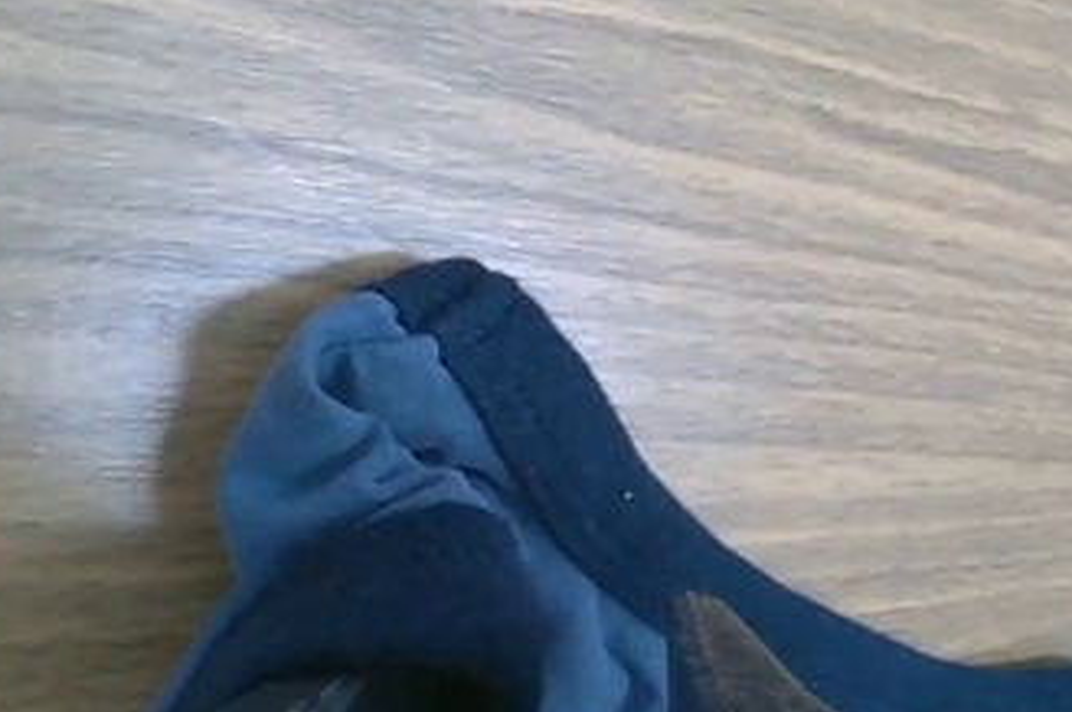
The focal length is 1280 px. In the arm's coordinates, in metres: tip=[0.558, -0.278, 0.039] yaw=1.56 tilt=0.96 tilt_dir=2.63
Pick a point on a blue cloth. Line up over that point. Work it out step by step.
Blue cloth: at (433, 468)
Spot straight below the gripper: (539, 617)
Gap right in the image ≈ -0.011 m
Gap up in the image ≈ 0.018 m
Image right, in the arm's axes = (cos(yaw), sin(yaw)) = (cos(1.56), sin(1.56)) = (0.011, 1.000)
Image up, in the arm's axes = (-sin(yaw), cos(yaw)) = (-1.000, 0.011)
Move = gap right · image right + gap up · image up = -0.011 · (0.011, 1.000) + 0.018 · (-1.000, 0.011) = (-0.018, -0.011) m
Goal = tip + move = (0.558, -0.278) + (-0.018, -0.011) = (0.540, -0.289) m
Length of the move = √((-0.018)² + (-0.011)²) = 0.021 m
Lined up to begin with (within 0.02 m)? 0.021 ≥ 0.02, so no
